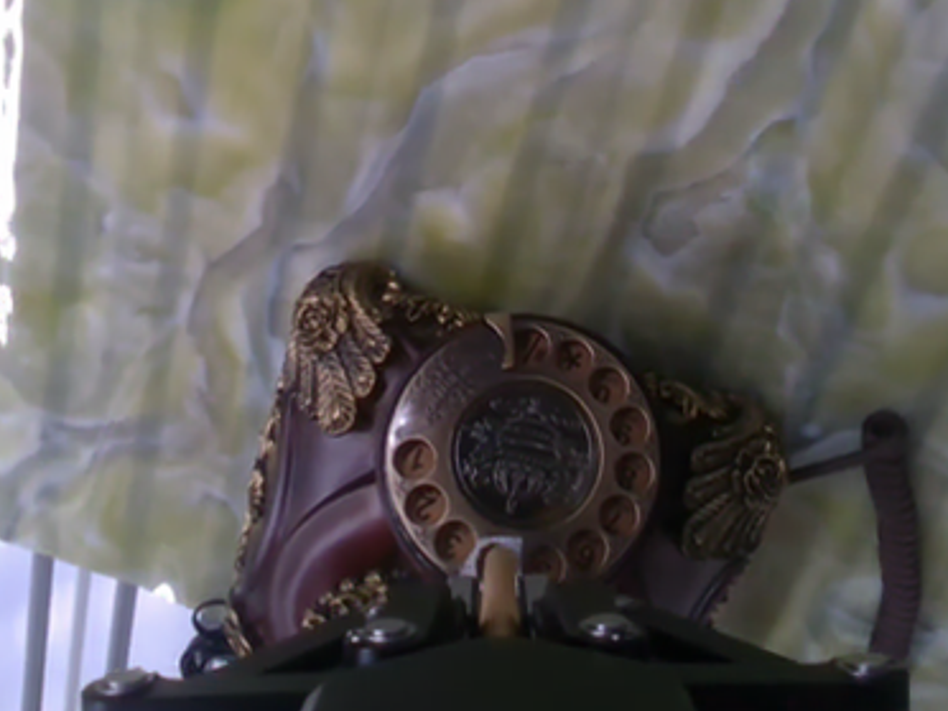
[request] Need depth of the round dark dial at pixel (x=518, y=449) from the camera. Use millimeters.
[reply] Estimated at 344 millimeters.
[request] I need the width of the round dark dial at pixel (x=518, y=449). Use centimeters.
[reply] roughly 4 centimeters
